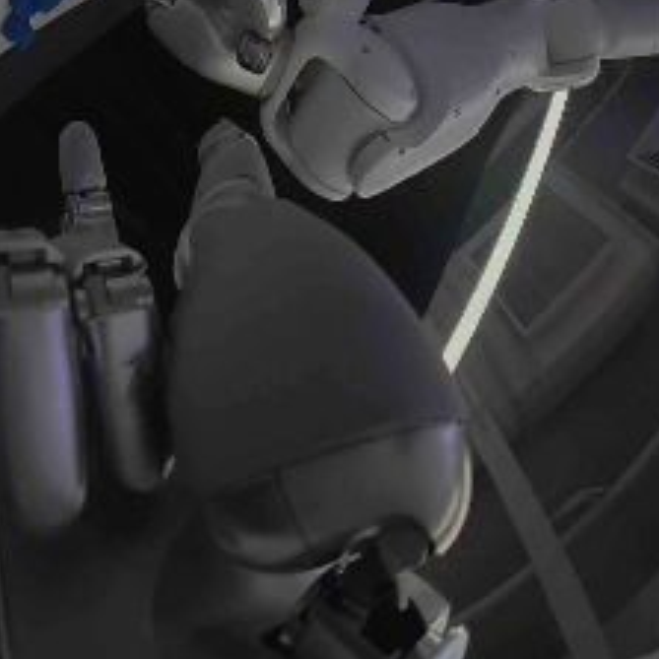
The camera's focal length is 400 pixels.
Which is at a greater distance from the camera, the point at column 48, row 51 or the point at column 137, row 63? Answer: point at column 137, row 63
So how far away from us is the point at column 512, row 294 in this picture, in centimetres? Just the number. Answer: 245.4
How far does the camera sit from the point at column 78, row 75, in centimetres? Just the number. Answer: 56.4
